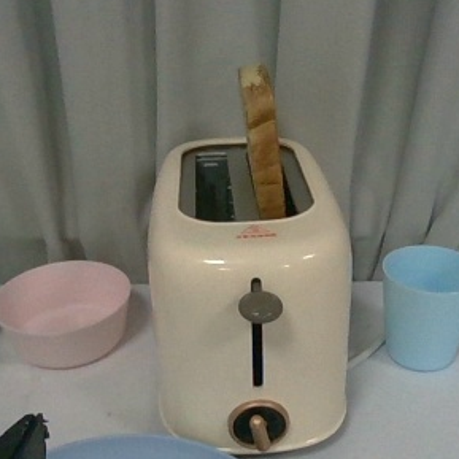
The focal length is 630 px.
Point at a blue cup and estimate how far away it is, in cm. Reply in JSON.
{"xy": [440, 296], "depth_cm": 46.0}
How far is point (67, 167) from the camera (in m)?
0.553
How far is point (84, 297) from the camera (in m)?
0.591
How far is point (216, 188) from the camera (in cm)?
46.4
